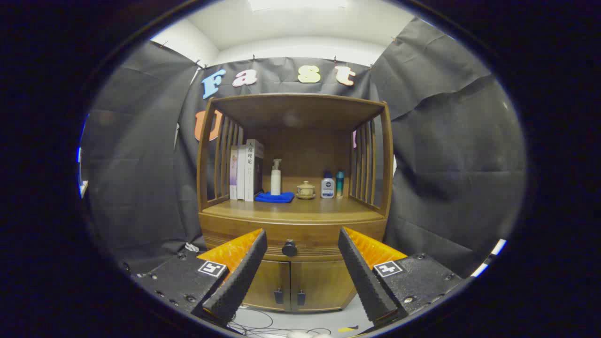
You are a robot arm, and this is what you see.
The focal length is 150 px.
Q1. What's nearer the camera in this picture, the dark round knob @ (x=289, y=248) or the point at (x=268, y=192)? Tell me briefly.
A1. Should be the dark round knob @ (x=289, y=248).

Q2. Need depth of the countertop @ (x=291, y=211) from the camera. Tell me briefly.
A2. Somewhere near 45.7 cm.

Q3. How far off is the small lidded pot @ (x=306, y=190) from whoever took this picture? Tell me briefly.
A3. It's roughly 65.6 cm from the lens.

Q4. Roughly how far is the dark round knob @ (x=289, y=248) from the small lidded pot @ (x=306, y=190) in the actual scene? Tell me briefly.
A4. They're about 36.1 cm apart.

